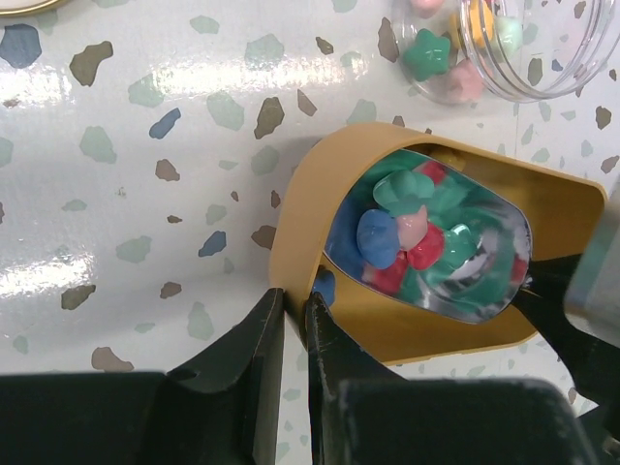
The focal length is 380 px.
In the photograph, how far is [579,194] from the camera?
205 mm

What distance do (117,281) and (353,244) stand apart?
0.106m

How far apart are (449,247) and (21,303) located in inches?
7.49

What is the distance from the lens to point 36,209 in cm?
14.9

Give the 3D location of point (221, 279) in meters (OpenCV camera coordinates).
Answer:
(-0.047, 0.022, 0.186)

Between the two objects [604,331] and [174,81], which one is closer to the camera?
[604,331]

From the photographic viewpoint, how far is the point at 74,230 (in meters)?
0.156

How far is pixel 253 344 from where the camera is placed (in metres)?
0.090

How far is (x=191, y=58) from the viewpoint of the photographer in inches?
6.21

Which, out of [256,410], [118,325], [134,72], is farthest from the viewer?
[118,325]

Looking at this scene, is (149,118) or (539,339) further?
(539,339)

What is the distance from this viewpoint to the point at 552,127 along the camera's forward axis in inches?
9.91

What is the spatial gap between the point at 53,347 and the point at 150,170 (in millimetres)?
89

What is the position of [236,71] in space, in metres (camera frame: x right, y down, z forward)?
(-0.035, -0.073, 0.166)

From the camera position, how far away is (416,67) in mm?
192

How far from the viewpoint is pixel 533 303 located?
7.03 inches

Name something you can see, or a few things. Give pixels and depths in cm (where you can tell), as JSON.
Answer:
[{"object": "tan container", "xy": [308, 189], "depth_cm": 14.0}, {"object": "clear jar", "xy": [542, 58]}, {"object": "metal scoop", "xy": [484, 285], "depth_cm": 18.6}]

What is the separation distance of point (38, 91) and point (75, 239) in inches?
2.30
